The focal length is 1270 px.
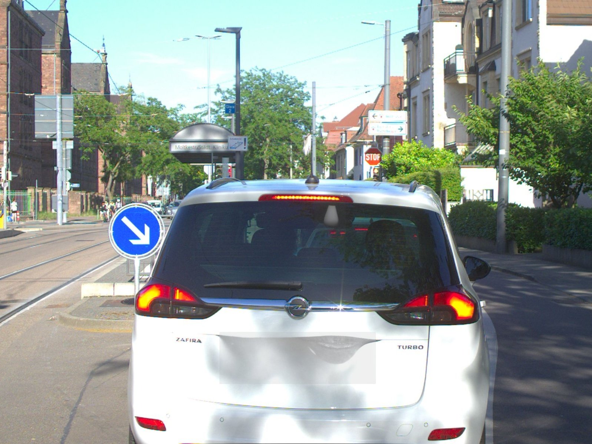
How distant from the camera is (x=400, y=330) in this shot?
227 inches

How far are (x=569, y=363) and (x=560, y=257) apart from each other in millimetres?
18395

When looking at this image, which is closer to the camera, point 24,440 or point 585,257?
point 24,440

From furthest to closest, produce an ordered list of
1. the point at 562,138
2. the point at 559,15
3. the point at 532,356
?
the point at 559,15
the point at 562,138
the point at 532,356

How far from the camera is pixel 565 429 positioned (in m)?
8.95

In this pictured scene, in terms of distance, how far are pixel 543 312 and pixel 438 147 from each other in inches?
1655

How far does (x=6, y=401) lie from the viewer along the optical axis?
953cm

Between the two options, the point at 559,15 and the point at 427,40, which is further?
the point at 427,40

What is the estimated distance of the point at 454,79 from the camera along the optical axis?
66749 millimetres

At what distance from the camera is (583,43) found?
49.5m

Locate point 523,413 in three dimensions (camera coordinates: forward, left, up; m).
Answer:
(9.60, -1.72, -1.44)

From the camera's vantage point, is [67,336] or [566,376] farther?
[67,336]

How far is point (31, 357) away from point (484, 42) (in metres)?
56.2

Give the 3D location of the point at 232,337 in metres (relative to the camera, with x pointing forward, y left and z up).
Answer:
(5.83, 0.29, -0.53)

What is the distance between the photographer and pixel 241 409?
587 cm

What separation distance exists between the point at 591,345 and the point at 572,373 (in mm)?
2386

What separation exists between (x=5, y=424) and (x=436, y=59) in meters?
63.1

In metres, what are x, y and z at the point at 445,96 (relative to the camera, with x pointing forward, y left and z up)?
(67.10, -7.90, 6.63)

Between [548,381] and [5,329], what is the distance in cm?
677

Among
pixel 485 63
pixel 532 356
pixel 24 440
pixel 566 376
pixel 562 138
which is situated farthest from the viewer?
pixel 485 63

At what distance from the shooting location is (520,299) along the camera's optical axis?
2011 centimetres

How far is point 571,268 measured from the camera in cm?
2719

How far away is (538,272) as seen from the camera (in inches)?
1043
